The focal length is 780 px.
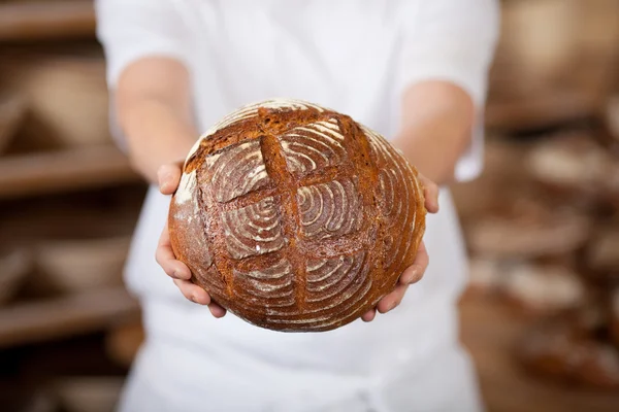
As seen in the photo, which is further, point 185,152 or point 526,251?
point 526,251

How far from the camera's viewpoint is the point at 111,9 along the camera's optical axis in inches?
49.9

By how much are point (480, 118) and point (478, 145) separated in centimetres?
5

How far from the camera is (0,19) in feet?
7.74

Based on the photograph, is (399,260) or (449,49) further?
(449,49)

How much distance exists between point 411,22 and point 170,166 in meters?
0.53

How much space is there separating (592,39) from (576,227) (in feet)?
2.40

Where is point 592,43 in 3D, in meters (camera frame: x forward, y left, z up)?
(2.97, -1.08, 0.62)

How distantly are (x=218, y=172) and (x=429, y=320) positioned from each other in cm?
57

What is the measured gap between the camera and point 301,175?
0.88 meters

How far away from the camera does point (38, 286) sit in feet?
8.65

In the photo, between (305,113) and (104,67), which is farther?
(104,67)

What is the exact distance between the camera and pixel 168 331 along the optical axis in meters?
1.30

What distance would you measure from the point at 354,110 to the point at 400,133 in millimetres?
186

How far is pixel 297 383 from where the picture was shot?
125 cm

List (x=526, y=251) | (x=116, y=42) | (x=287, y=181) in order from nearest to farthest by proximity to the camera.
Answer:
(x=287, y=181), (x=116, y=42), (x=526, y=251)

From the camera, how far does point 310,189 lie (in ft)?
2.88

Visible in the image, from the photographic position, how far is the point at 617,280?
9.23 feet

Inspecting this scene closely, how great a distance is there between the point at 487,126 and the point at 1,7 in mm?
1687

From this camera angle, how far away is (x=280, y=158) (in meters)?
0.89

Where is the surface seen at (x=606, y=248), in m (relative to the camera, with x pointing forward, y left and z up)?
(2.88, -1.10, -0.16)

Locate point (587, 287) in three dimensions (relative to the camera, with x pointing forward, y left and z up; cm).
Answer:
(288, -103, -30)

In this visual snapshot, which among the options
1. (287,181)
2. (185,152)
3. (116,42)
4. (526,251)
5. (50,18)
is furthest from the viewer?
(526,251)
